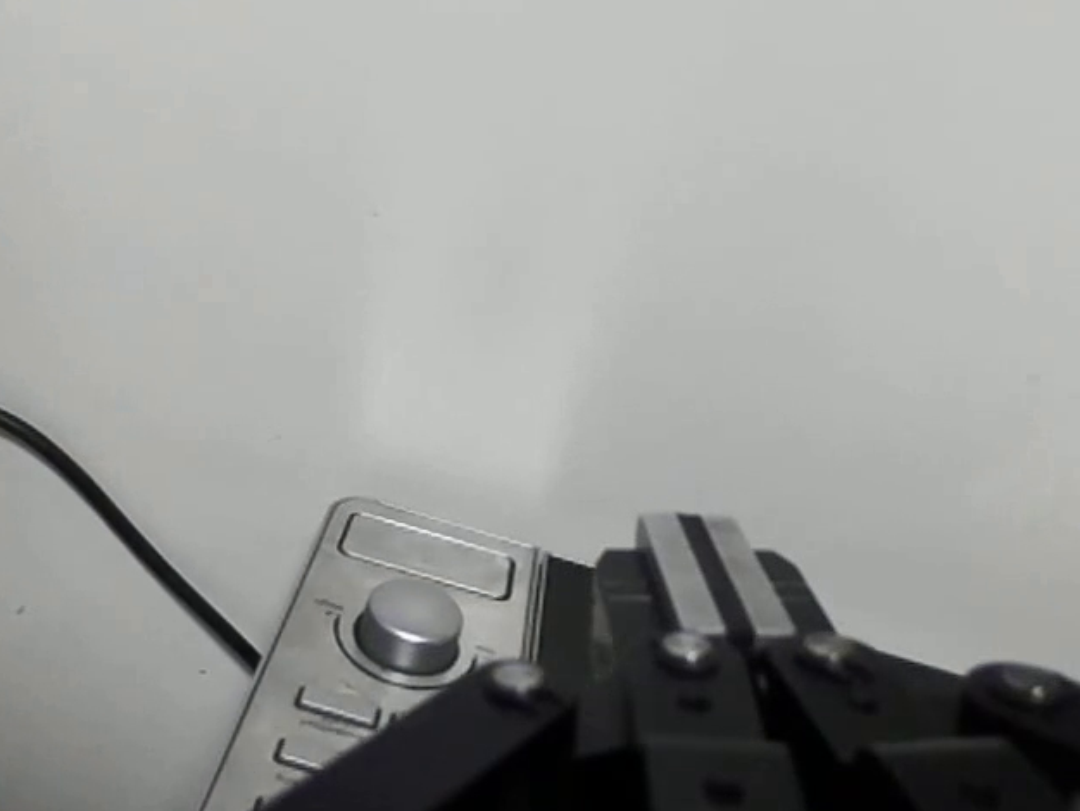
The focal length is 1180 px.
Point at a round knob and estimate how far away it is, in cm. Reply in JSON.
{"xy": [408, 625], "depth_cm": 35.3}
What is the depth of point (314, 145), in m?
0.387
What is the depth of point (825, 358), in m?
0.401
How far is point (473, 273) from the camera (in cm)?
40.1
